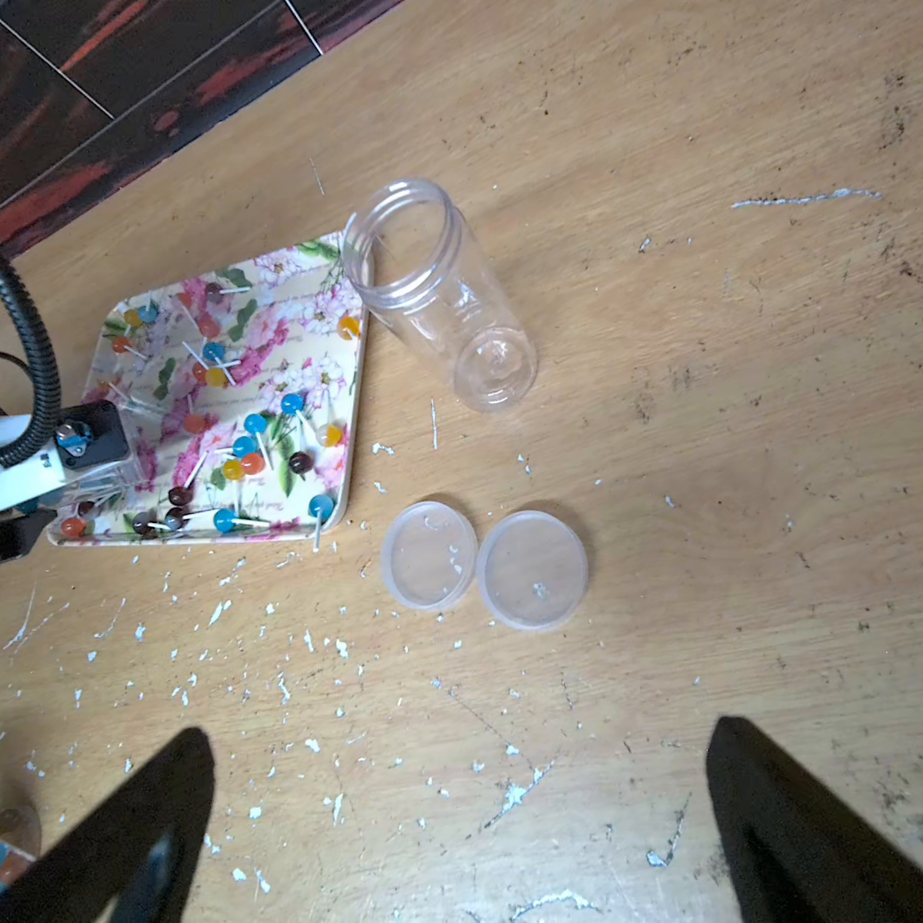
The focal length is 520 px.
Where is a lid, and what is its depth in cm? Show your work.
Pixel: (532, 555)
Opposite edges: (479, 570), (587, 570)
Span in pixels = 587 − 479 = 108 px
Actual span ≈ 5.5 cm
Distance = focal length × actual span ÷ span in pixels = 520 × 5.5 ÷ 108 = 26.5 cm
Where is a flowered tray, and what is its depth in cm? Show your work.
Pixel: (276, 309)
Opposite edges: (202, 275), (209, 541)
Span in pixels = √((209 − 202)² + (541 − 275)²) = 266 px
Actual span ≈ 21.9 cm
Distance = focal length × actual span ÷ span in pixels = 520 × 21.9 ÷ 266 = 42.8 cm
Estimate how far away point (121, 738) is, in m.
0.345
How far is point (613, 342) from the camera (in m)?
0.281
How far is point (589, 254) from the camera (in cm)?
30.3
